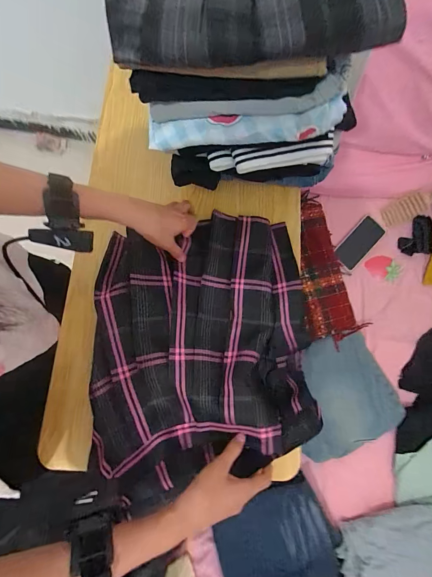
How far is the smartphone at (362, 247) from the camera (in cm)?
87.5
